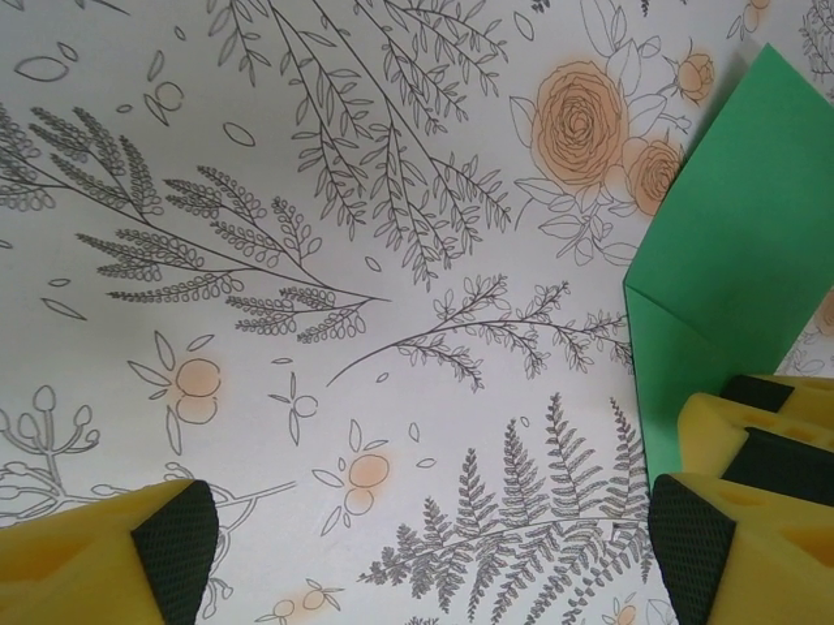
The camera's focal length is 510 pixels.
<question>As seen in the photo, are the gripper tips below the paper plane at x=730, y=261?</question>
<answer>Yes</answer>
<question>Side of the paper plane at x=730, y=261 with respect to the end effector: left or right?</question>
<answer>Right</answer>
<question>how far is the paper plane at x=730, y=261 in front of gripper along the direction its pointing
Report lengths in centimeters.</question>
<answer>12.3 centimeters</answer>
